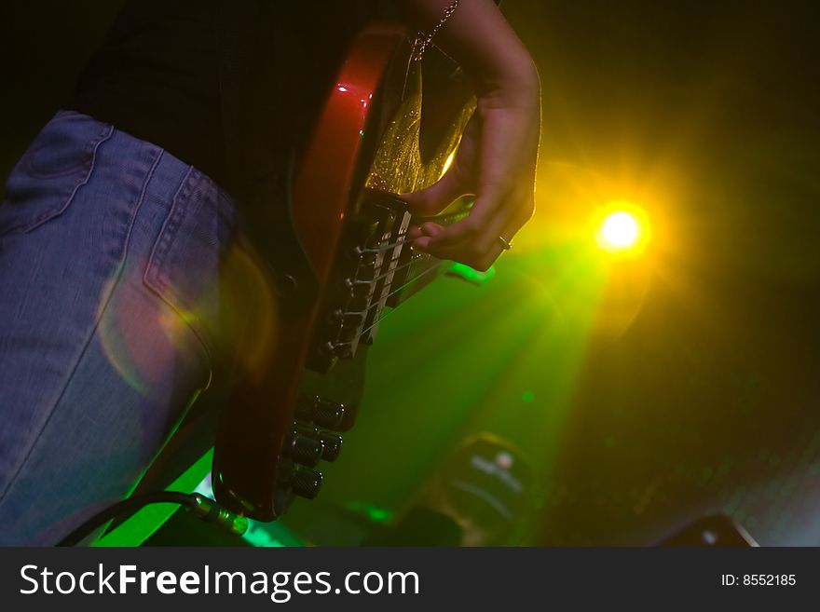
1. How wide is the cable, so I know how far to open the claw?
around 0.8 centimetres
